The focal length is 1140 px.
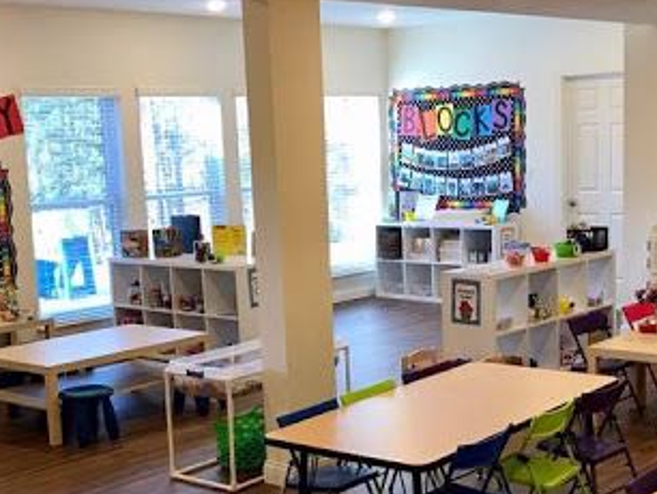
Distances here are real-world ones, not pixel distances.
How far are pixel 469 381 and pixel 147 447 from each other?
2.54m

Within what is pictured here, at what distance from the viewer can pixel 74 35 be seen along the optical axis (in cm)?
1056

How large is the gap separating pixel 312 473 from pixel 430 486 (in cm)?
97

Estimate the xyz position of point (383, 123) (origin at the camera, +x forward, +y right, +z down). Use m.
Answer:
(13.83, 0.66, -1.48)

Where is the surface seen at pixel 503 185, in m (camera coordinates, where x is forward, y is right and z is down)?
(12.65, 1.94, -0.67)

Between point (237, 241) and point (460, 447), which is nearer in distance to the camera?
point (460, 447)

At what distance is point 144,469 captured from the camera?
694cm

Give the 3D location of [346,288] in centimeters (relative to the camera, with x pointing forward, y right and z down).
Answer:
(1340, 22, 50)

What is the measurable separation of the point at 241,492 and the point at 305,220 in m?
1.59

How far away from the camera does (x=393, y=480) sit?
6202 millimetres

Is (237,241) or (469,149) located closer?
(237,241)

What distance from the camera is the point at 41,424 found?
323 inches

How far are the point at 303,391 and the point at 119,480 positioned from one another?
4.15ft

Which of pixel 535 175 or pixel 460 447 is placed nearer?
pixel 460 447

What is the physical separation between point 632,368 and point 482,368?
9.06 ft

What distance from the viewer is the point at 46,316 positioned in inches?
416

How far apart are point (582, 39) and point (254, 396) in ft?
18.3

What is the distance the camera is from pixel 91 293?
1117cm

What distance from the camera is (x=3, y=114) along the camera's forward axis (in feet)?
32.7

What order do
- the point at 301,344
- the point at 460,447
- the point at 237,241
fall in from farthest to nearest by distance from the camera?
1. the point at 237,241
2. the point at 301,344
3. the point at 460,447

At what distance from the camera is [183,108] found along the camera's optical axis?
461 inches

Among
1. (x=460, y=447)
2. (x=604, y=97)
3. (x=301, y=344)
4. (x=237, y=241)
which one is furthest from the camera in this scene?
(x=604, y=97)

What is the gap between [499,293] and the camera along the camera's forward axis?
8.25 m
